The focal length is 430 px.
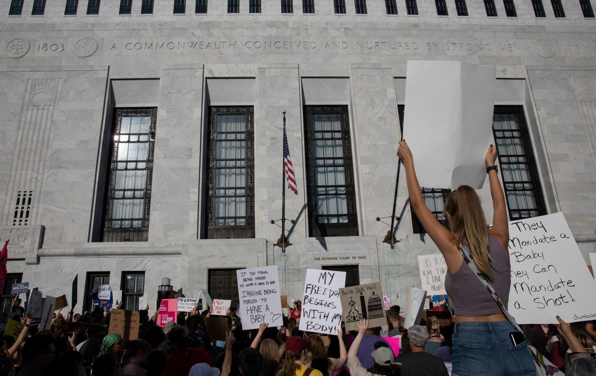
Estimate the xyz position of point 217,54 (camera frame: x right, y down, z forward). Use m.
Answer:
(-4.21, -6.94, 22.52)

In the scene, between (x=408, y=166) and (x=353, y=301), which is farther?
(x=353, y=301)

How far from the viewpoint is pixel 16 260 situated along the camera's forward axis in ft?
61.0

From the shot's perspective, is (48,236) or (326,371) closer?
(326,371)

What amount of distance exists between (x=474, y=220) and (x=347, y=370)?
389cm

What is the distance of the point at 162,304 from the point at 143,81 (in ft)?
46.4

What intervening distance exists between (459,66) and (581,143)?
22.2 meters

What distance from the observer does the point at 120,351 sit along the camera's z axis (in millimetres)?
6535

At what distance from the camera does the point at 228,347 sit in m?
5.39

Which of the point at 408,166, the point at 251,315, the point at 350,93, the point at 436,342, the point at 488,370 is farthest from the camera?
the point at 350,93

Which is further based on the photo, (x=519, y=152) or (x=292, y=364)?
(x=519, y=152)

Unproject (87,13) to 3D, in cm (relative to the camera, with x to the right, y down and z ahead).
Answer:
(-1130, -935, 2323)

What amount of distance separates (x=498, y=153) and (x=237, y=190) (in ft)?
44.5

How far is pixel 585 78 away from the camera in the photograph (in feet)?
76.0

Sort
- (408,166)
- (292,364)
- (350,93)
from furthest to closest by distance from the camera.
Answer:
1. (350,93)
2. (292,364)
3. (408,166)

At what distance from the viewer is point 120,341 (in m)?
6.57

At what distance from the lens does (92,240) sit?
1938cm

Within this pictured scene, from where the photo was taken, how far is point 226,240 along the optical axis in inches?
741

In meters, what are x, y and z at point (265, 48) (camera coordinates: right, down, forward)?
(-1.73, -7.34, 22.75)

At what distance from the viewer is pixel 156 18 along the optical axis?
76.4ft

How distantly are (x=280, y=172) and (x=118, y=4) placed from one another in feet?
43.2

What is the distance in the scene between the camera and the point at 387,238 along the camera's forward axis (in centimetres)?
1911

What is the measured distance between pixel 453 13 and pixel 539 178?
10.2 m
